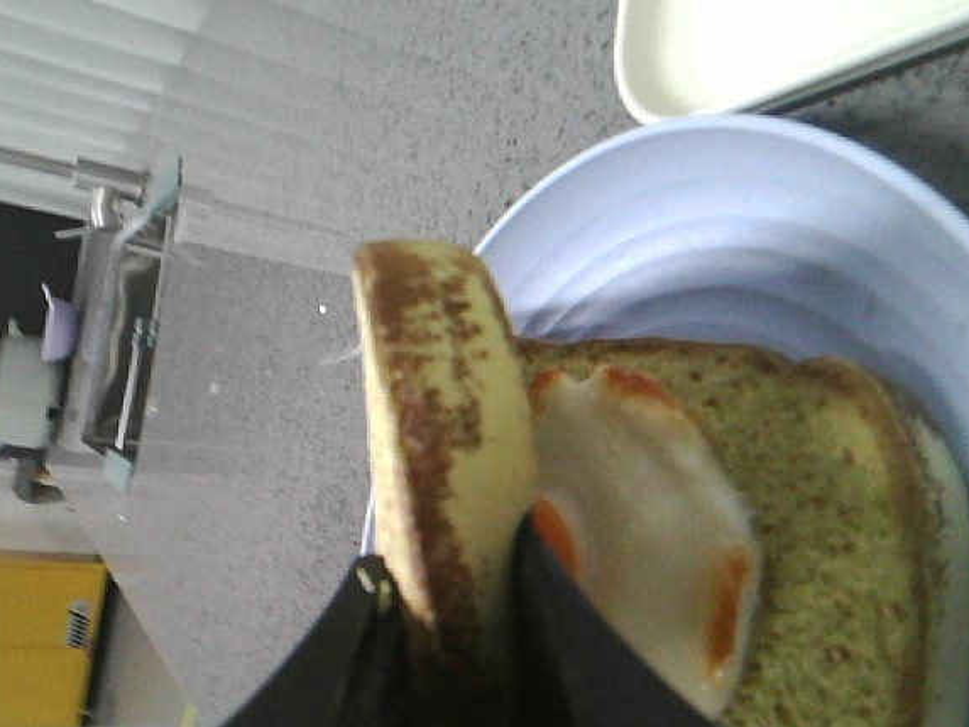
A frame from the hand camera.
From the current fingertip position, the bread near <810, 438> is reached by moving 6 centimetres right, 1 centimetre up and 4 centimetres forward.
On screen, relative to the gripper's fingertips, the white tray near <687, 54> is higher.
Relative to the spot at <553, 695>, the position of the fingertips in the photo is higher.
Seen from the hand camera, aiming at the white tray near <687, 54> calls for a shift up.
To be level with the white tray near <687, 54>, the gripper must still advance 14 centimetres.
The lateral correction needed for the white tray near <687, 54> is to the right.
